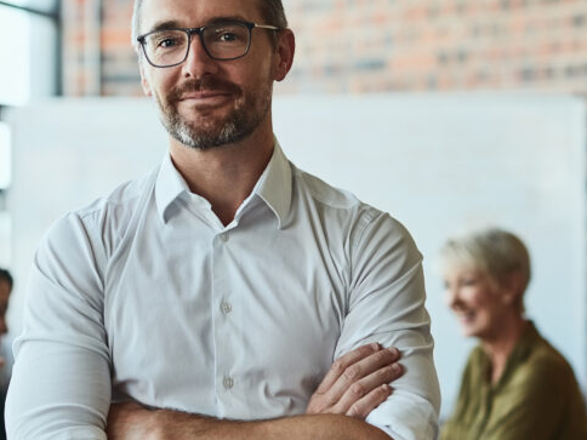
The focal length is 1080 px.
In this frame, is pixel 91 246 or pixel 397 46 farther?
pixel 397 46

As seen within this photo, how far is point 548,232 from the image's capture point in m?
3.94

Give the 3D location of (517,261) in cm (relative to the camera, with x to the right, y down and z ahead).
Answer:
(62, 12, 308)

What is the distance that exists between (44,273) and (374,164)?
2.56 m

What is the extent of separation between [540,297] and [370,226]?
7.90 ft

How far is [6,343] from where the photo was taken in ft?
13.3

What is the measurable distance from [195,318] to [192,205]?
0.19 m

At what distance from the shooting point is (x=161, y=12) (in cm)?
164

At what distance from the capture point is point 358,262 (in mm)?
1649

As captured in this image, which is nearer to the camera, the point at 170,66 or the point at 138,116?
the point at 170,66

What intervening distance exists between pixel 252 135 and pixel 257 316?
0.96 feet

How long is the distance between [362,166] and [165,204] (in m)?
2.46

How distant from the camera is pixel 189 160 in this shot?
1712 millimetres

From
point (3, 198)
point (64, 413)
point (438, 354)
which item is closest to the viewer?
point (64, 413)

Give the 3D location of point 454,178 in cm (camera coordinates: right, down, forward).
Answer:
(59, -15, 403)

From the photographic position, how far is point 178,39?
64.5 inches

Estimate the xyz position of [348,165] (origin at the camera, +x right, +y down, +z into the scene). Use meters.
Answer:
(0.21, -0.21, 4.09)

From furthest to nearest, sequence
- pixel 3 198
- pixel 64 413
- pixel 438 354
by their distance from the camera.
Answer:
pixel 3 198 > pixel 438 354 > pixel 64 413

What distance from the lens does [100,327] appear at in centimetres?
161

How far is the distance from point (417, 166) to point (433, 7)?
3.00 ft

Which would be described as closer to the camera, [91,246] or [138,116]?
[91,246]

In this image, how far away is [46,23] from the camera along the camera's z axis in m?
5.05

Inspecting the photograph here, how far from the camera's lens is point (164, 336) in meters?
1.59
